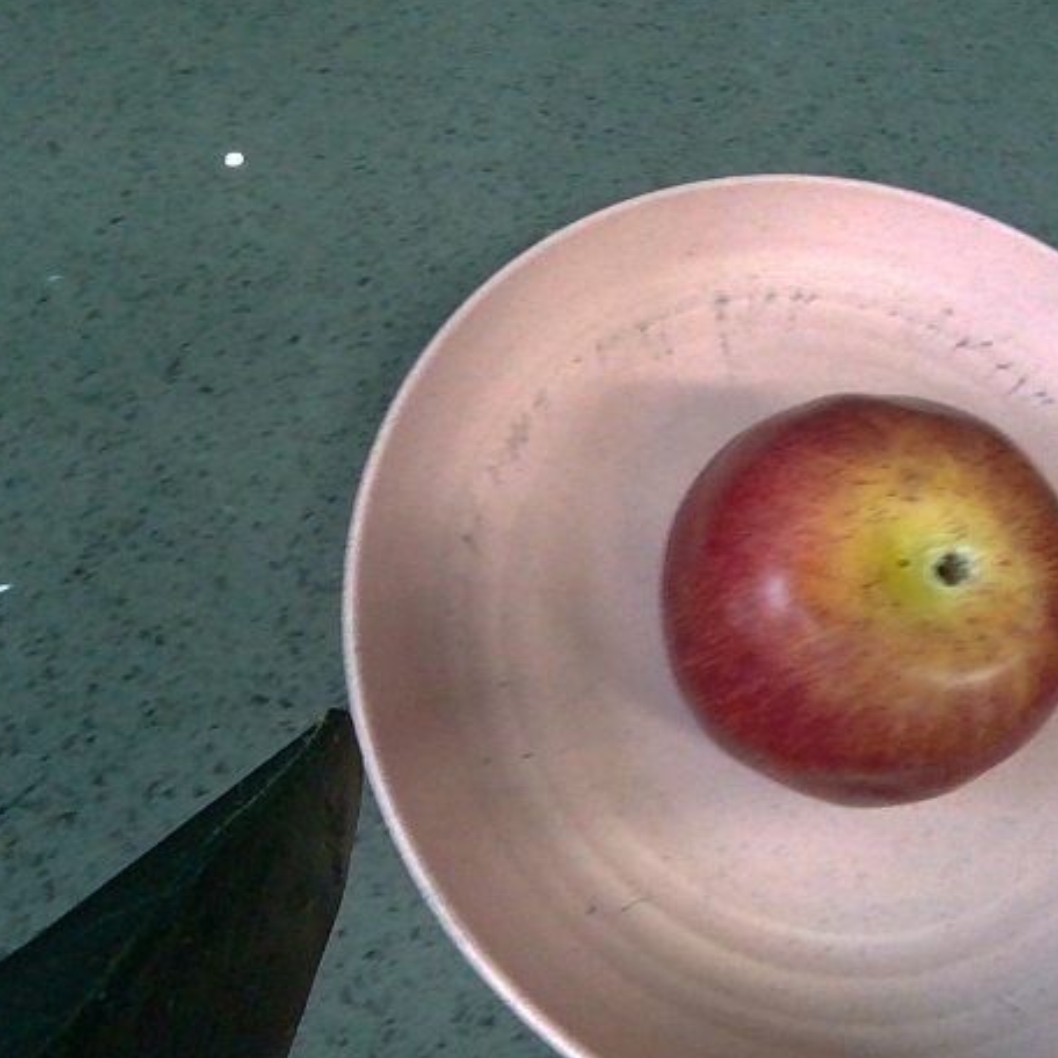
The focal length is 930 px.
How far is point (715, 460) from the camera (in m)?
0.182
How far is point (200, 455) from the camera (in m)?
0.220
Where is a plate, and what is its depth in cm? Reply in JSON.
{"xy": [720, 936], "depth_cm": 18.8}
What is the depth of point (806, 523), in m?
0.154
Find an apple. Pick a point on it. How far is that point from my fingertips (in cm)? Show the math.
Where the fingertips would meet: at (719, 751), depth ~ 10.2 cm
Apple: at (875, 590), depth ~ 15.0 cm
Ahead = object depth - fingertip depth = 15.0 - 10.2 = 4.8 cm
Right of the fingertips ~ 2.9 cm
Down from the fingertips ~ -1.6 cm
Straight-line distance = sqrt(ahead**2 + right**2 + down**2) = sqrt(4.8**2 + 2.9**2 + (-1.6)**2) = 5.8 cm
